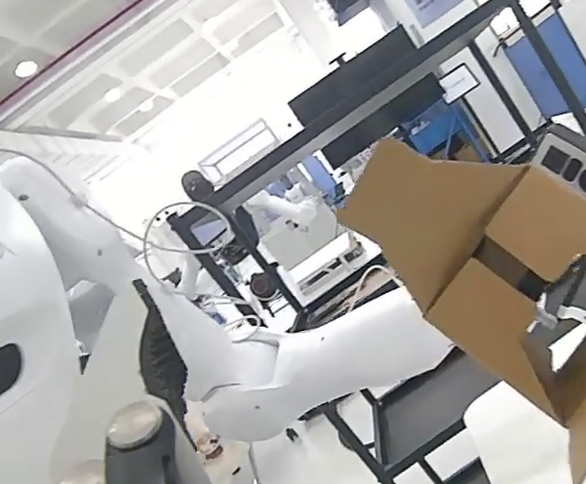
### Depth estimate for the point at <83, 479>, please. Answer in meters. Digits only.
0.089

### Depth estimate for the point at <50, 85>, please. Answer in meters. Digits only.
5.438

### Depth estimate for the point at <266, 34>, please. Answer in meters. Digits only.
5.599

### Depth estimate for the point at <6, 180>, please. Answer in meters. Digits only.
0.470

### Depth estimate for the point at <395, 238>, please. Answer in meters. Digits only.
0.193

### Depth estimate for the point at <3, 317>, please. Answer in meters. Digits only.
0.288

